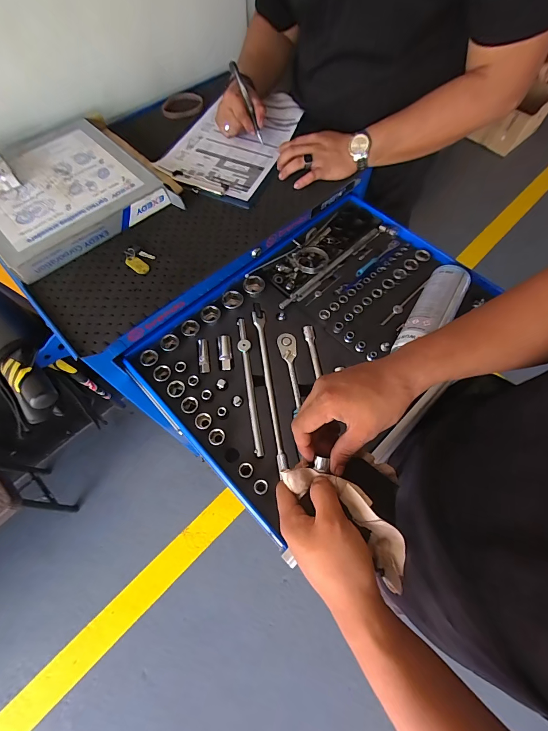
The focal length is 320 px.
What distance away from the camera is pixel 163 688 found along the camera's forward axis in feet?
3.38

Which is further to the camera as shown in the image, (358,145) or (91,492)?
(91,492)

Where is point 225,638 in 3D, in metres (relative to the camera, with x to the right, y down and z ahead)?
(-0.165, 0.931, 1.094)

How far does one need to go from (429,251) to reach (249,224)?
363mm

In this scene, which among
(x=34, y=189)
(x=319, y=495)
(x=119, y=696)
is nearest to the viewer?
(x=319, y=495)

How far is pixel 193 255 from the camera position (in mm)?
541

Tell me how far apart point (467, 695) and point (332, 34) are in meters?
0.83

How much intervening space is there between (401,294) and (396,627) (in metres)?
0.51

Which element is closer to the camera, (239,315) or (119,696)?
(239,315)

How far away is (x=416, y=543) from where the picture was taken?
406 millimetres

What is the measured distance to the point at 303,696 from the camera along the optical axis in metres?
1.02

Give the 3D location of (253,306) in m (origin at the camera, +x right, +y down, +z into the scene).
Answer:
(-0.038, -0.111, 0.599)

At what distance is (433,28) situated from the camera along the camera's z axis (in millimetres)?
488

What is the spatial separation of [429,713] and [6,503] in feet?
3.46

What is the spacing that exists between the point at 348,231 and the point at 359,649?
2.221 feet

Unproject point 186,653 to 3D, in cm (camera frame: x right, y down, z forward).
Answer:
(-29.0, 96.1, 107.0)

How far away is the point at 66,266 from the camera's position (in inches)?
20.62

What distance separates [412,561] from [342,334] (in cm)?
34.7

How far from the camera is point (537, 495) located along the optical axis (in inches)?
9.17

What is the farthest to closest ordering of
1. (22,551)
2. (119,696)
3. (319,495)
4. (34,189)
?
(22,551) > (119,696) > (34,189) > (319,495)

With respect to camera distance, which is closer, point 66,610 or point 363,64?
point 363,64

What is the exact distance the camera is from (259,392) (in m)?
0.53

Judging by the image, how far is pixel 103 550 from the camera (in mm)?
1184
